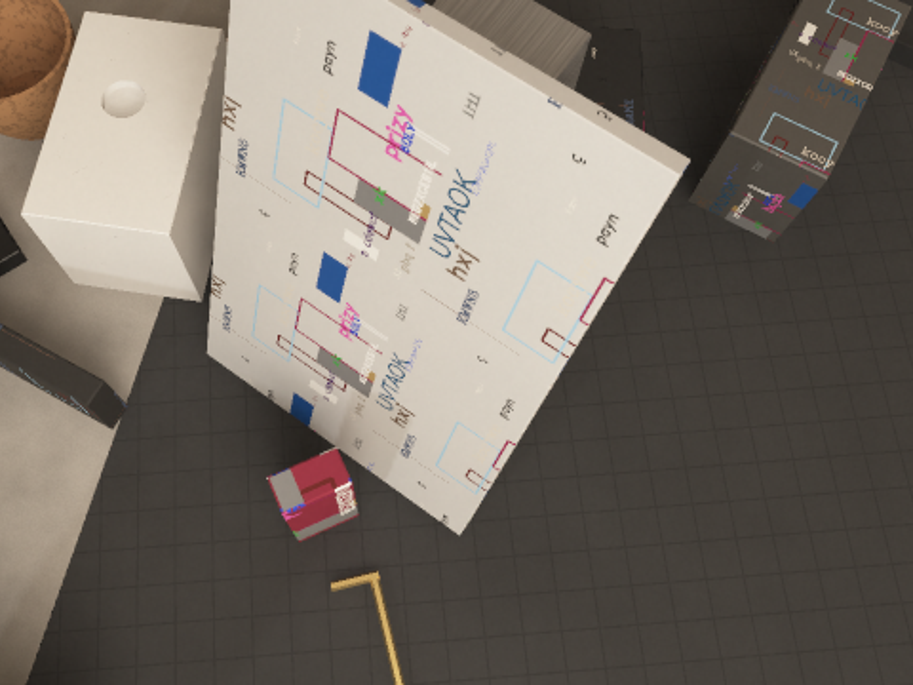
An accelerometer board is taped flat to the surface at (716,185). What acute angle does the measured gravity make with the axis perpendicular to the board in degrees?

~90°.

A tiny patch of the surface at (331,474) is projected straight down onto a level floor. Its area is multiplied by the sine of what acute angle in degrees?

~90°.

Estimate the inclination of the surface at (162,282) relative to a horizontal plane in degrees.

~90°.

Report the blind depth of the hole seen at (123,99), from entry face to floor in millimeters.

~5mm.

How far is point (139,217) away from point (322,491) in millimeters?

~133mm.

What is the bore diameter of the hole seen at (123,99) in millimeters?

~18mm.

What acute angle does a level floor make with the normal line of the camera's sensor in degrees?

~70°.

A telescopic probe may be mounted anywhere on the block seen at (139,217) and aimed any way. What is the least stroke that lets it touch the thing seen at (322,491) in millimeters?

~106mm.

